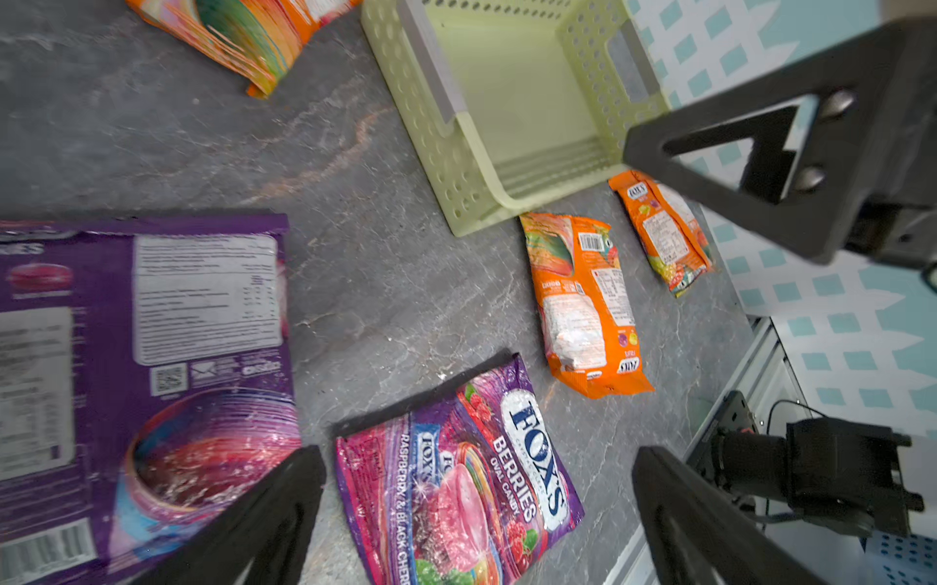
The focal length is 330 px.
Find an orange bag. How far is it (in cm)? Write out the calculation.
Location: (587, 318)
Opposite edges: (559, 215), (606, 395)
Size in pixels = √((606 − 559)² + (395 − 215)²) = 186 px
Actual size ≈ 17.1 cm
Depth = focal length × actual size / size in pixels = 330 × 17.1 / 186 = 30.3 cm
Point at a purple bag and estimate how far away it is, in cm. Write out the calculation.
Location: (460, 498)
Opposite edges: (352, 535), (554, 452)
Size in pixels = √((554 − 352)² + (535 − 452)²) = 218 px
Actual size ≈ 14.6 cm
Depth = focal length × actual size / size in pixels = 330 × 14.6 / 218 = 22.1 cm
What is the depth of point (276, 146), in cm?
22.3
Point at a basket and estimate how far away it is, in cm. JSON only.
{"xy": [512, 78], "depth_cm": 36.1}
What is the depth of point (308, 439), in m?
0.196
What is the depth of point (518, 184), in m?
0.335
